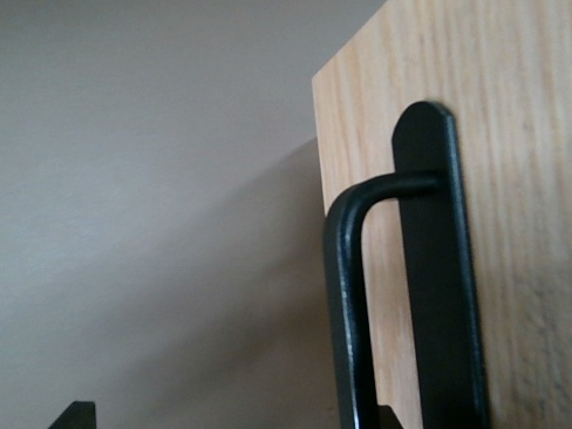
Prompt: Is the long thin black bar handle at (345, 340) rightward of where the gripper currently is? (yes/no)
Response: yes

